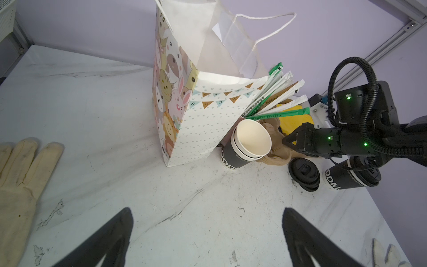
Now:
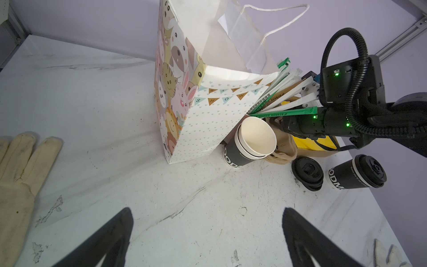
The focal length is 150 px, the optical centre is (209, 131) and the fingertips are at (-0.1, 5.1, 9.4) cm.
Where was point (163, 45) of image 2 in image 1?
[159, 53]
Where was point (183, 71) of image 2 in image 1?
[178, 77]
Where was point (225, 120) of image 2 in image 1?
[220, 123]
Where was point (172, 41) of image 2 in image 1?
[167, 49]
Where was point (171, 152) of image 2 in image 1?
[169, 155]
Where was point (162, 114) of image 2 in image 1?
[159, 118]
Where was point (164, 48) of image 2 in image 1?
[160, 56]
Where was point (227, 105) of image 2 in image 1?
[221, 108]
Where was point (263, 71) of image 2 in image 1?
[254, 76]
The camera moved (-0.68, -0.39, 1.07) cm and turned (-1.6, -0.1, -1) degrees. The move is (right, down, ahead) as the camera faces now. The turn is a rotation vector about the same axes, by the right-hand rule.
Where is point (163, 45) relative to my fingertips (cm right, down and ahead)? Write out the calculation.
In image 1: (159, 53)
Lens distortion: small
Without the rotation = (159, 53) rotated by (1.6, 0.1, 1) degrees = (160, 47)
Shift in x = 160 - 163 = -3 px, too small to triangulate
Depth ~ 21.4 cm
Right of the camera ~ -6.6 cm
Down from the camera ~ -11.4 cm
From the fingertips = (right, down, depth) - fingertips = (-6.6, -11.4, 21.4) - (-0.1, 5.1, 9.4) = (-6.5, -16.5, 12.0) cm
Between the fingers? no
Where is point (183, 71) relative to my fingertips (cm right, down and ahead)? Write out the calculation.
In image 1: (178, 77)
Lens distortion: small
Without the rotation = (178, 77) rotated by (1.6, 0.1, 1) degrees = (179, 72)
Shift in x = 179 - 183 = -4 px, too small to triangulate
Depth ~ 18.2 cm
Right of the camera ~ -3.2 cm
Down from the camera ~ -6.7 cm
From the fingertips = (right, down, depth) - fingertips = (-3.2, -6.7, 18.2) - (-0.1, 5.1, 9.4) = (-3.1, -11.8, 8.8) cm
Between the fingers? no
